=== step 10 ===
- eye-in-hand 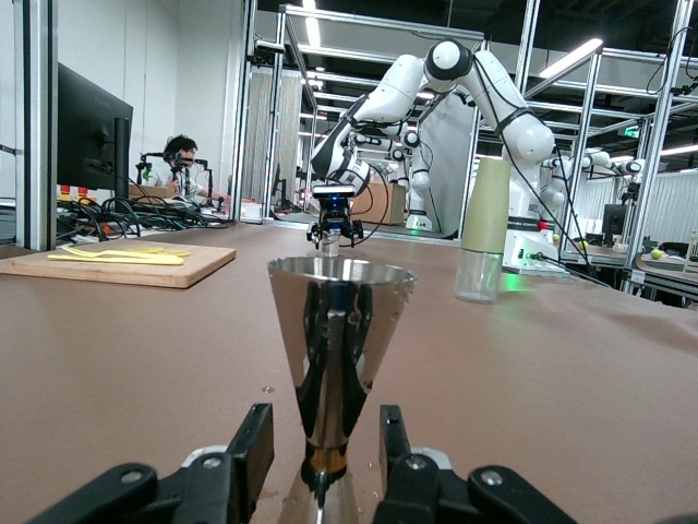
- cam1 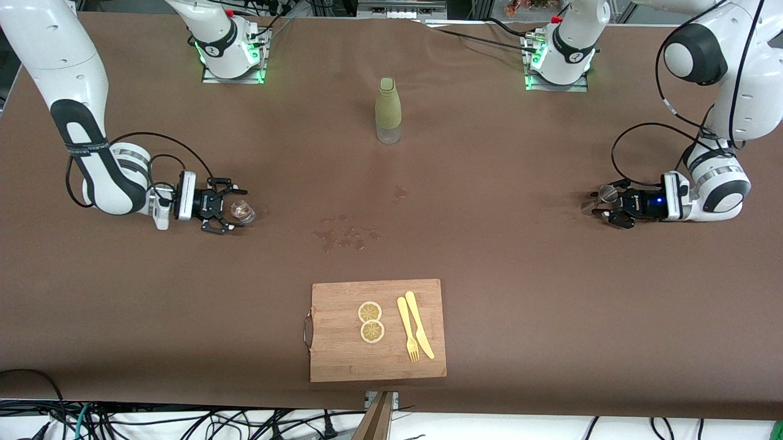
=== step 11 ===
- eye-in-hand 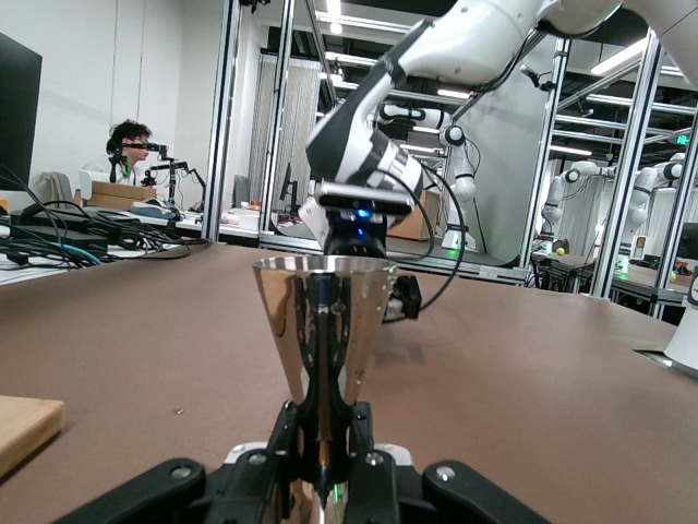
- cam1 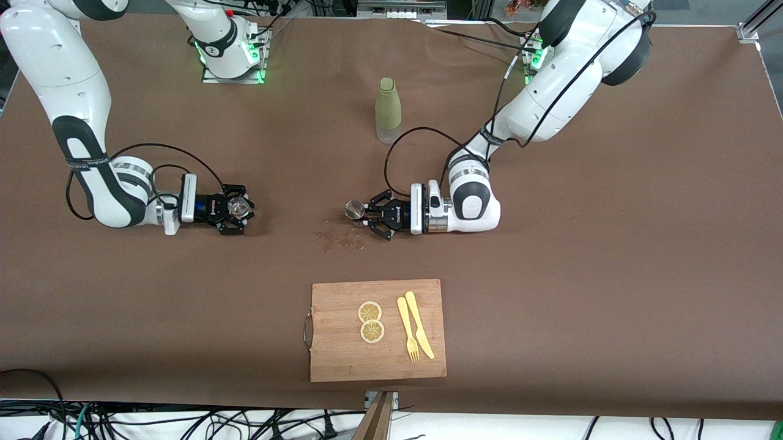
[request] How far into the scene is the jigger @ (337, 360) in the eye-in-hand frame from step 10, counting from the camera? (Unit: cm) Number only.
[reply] 12.0
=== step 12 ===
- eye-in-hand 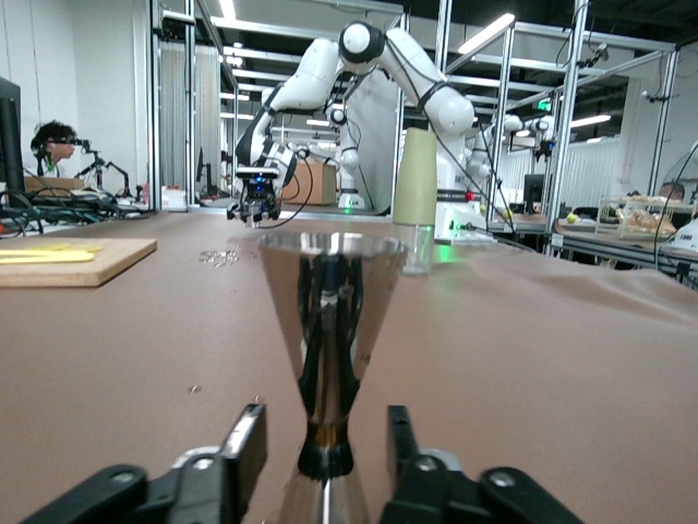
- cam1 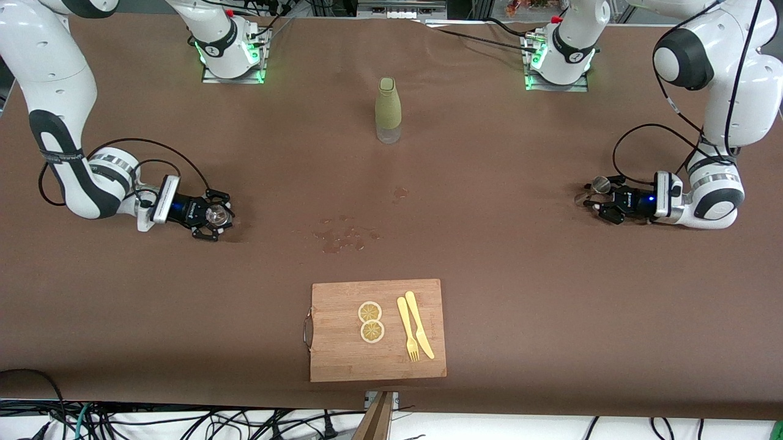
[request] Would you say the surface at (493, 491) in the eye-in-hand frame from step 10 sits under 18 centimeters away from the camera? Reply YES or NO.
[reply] YES.
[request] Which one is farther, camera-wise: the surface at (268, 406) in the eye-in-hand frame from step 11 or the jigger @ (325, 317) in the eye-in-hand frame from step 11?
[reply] surface at (268, 406) in the eye-in-hand frame from step 11
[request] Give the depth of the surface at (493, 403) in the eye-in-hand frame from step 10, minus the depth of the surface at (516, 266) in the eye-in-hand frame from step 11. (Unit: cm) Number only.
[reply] -156.5
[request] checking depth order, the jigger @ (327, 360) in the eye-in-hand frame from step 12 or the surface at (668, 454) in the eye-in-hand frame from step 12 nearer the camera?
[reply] jigger @ (327, 360) in the eye-in-hand frame from step 12
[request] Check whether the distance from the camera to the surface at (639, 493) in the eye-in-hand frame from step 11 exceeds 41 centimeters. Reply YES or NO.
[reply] NO.
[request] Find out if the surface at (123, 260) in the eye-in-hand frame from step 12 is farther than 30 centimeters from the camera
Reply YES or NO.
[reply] YES.
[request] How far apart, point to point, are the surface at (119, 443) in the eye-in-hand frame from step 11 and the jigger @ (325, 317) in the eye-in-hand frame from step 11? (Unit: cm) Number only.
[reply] 22.4
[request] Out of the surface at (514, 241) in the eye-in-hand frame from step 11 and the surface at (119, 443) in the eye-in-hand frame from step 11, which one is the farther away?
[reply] surface at (514, 241) in the eye-in-hand frame from step 11
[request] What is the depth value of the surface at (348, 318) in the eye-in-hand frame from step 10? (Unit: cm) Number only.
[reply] 11.5
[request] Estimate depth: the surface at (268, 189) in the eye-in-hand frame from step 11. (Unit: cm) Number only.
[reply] 193.6
